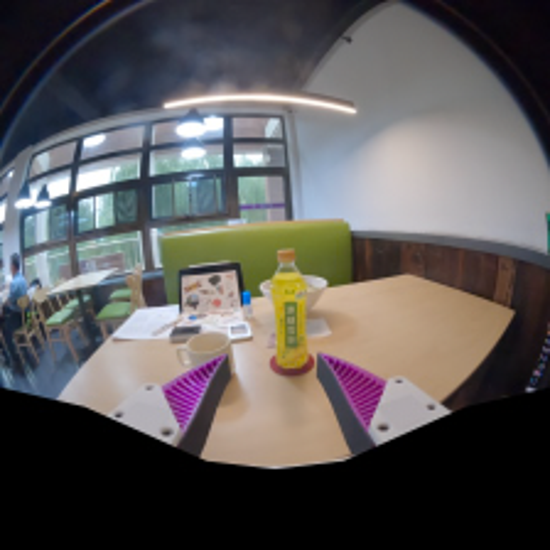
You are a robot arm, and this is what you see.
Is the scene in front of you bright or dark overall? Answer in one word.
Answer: Bright
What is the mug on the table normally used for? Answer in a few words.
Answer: Drinking beverages
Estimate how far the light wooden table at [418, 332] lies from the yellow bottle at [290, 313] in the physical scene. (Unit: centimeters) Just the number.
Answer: 37.7
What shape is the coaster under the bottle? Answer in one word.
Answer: Round
